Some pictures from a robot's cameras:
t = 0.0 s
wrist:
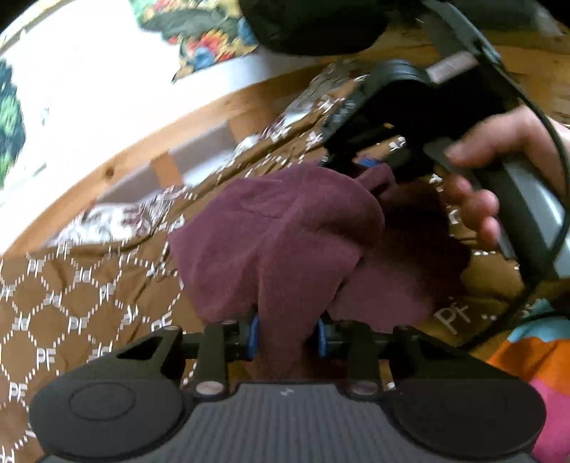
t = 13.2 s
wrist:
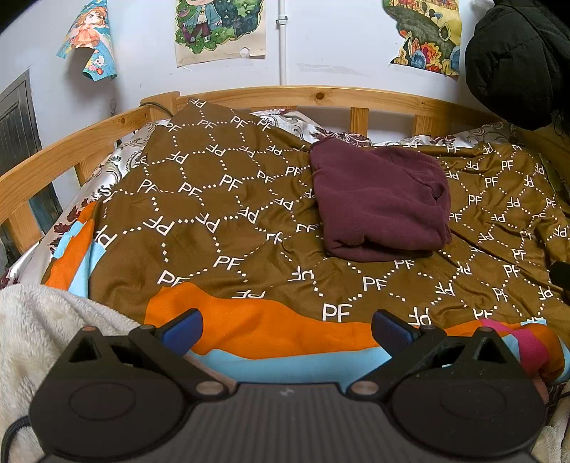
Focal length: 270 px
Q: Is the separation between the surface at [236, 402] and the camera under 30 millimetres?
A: no
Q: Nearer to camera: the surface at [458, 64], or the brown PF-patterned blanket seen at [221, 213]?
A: the brown PF-patterned blanket seen at [221, 213]
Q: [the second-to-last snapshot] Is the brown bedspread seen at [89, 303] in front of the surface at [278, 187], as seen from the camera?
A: no
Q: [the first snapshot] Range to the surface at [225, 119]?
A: ~518 millimetres
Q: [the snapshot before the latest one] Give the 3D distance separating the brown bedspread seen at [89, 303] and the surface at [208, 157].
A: ~401 millimetres
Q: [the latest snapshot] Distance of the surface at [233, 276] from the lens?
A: ~302 millimetres
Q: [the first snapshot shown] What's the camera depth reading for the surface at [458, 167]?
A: ~136 millimetres
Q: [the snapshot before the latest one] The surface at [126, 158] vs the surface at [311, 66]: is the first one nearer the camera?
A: yes
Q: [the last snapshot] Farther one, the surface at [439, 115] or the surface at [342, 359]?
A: the surface at [439, 115]
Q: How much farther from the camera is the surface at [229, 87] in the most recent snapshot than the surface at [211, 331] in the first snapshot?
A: 547 millimetres
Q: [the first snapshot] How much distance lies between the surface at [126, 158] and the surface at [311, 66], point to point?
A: ~498 millimetres
